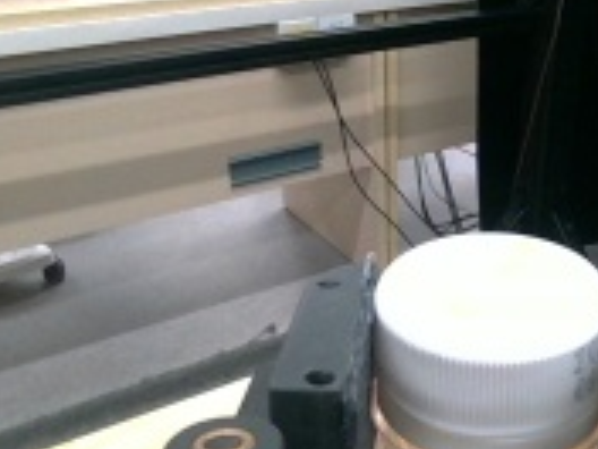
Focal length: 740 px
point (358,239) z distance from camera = 77.0 inches
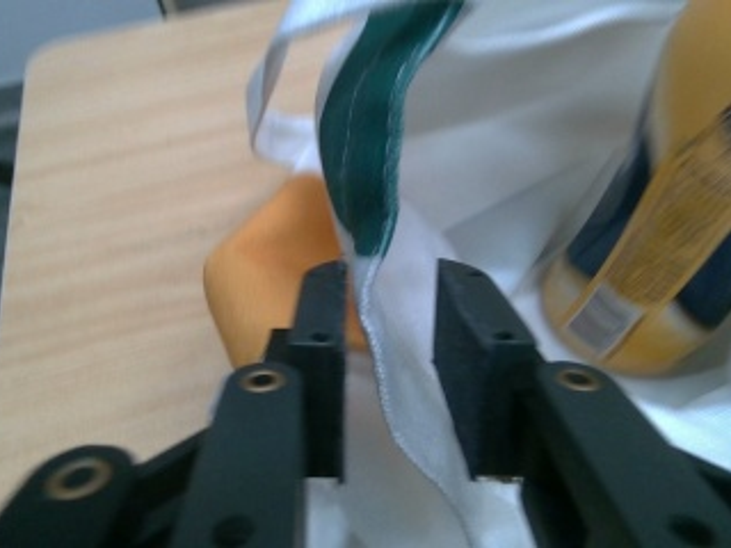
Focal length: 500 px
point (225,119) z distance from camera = 11.3 inches
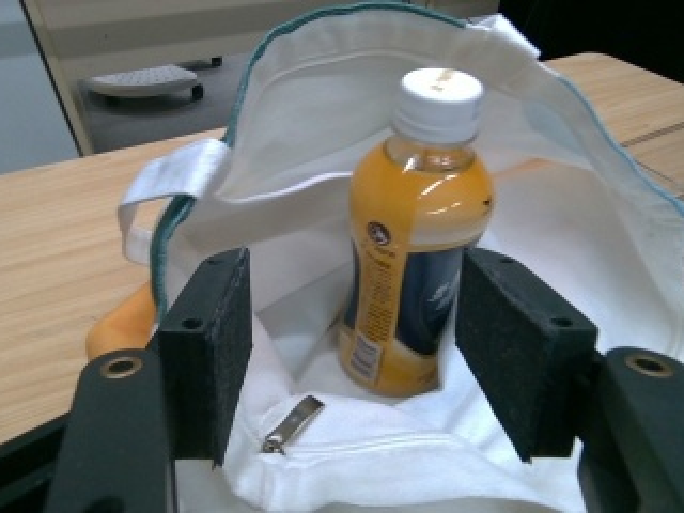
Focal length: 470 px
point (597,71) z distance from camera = 24.8 inches
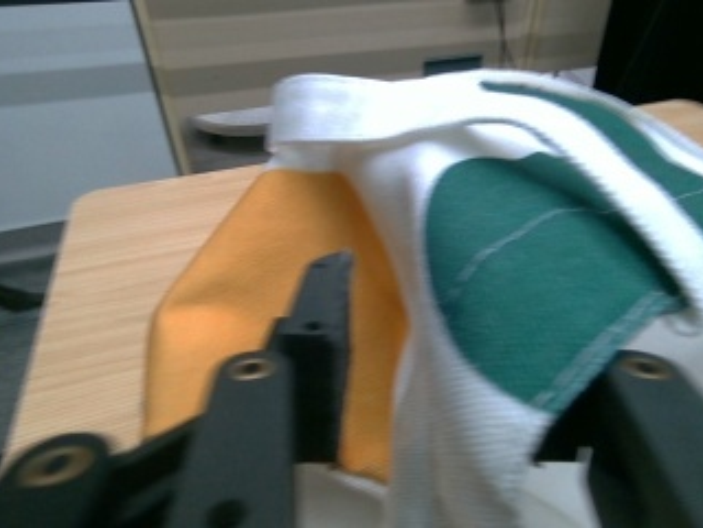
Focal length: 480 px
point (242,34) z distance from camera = 52.2 inches
